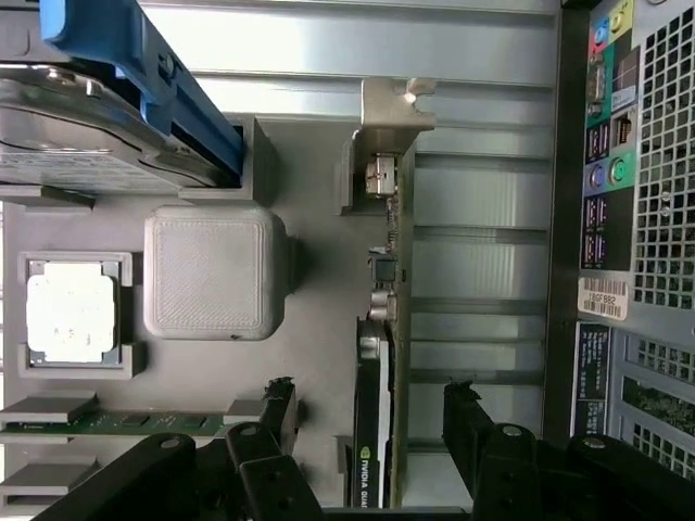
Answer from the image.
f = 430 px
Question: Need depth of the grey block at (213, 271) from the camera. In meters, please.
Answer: 0.088 m

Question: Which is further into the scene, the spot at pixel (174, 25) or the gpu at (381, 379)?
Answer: the spot at pixel (174, 25)

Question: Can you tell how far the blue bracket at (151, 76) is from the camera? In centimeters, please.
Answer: 9.3 cm

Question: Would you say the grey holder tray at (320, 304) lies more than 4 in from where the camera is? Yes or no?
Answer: yes

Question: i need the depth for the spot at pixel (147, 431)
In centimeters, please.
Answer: 20.5 cm

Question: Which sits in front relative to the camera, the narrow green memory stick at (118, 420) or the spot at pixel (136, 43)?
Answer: the spot at pixel (136, 43)

